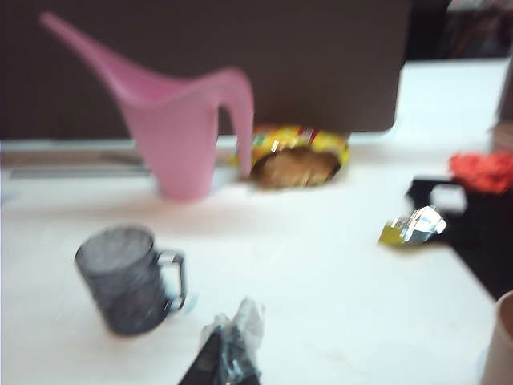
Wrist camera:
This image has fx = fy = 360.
Before grasping the cup at x=118, y=262, should you move the gripper right? (yes/no) -> no
Estimate depth: the cup at x=118, y=262. -> 0.381 meters
